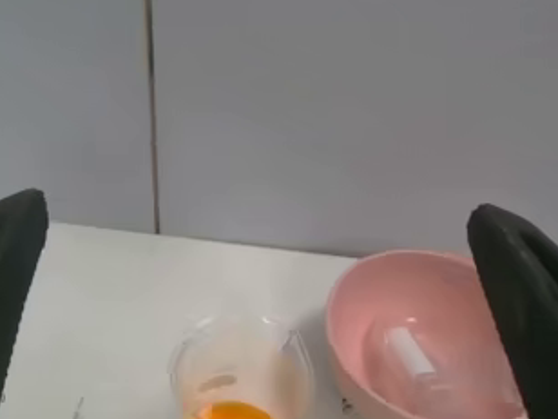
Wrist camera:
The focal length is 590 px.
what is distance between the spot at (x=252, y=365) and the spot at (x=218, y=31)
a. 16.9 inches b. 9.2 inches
b. 9.2 inches
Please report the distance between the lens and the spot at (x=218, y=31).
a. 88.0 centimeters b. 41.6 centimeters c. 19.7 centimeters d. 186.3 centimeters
b. 41.6 centimeters
